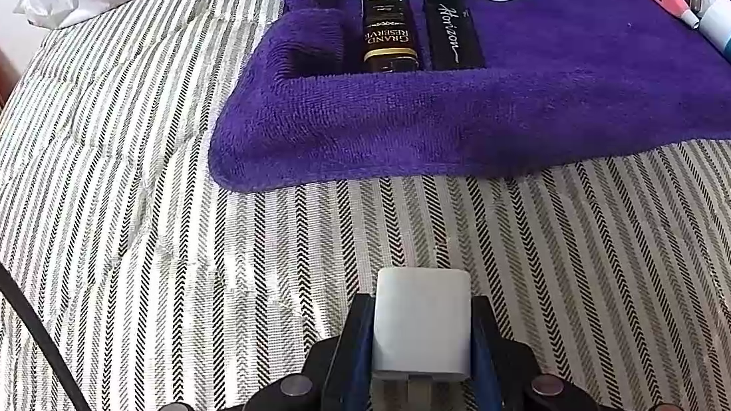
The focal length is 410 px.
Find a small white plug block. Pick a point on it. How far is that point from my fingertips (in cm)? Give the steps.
Where the fingertips would meet: at (418, 310), depth: about 13.1 cm
Small white plug block: at (422, 322), depth: about 10.3 cm
Ahead = object depth - fingertip depth = 10.3 - 13.1 = -2.8 cm
Right of the fingertips: about 0.1 cm
Down from the fingertips: about -0.4 cm
Straight-line distance = sqrt(ahead^2 + right^2 + down^2) = sqrt((-2.8)^2 + 0.1^2 + (-0.4)^2) = 2.8 cm
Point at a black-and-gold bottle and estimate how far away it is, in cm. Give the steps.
Position in the image: (388, 36)
Edges: (362, 30), (412, 28)
Apparent size = sqrt((412 - 362)^2 + (30 - 28)^2) = 50 px
Actual size: about 2.3 cm
Distance from the camera = focal length * actual size / apparent size = 410 * 2.3 / 50 = 18.9 cm
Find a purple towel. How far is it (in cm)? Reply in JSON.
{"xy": [560, 102], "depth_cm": 13.5}
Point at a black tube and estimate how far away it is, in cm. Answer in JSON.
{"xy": [451, 29], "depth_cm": 17.7}
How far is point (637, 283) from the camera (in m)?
0.13
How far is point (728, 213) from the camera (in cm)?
15.2
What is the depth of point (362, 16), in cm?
18.7
